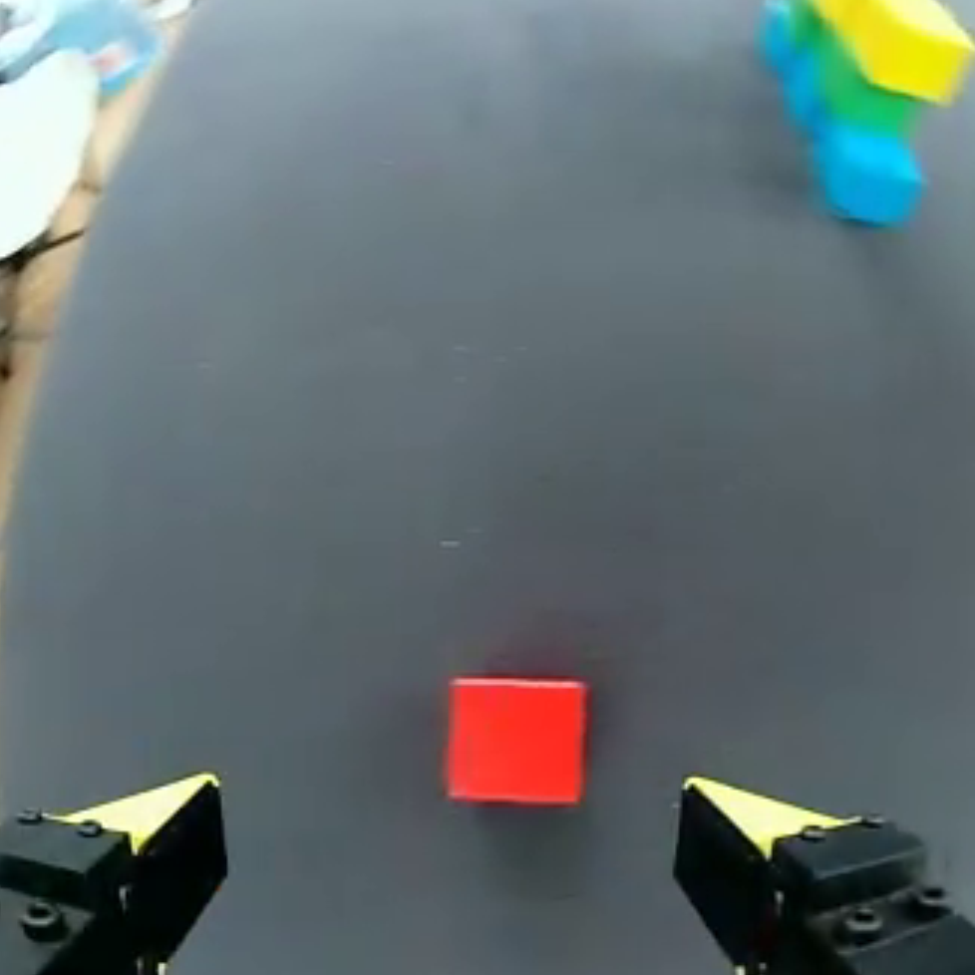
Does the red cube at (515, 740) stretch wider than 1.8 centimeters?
Yes
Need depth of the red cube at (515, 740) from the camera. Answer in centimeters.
Approximately 14.9 centimeters
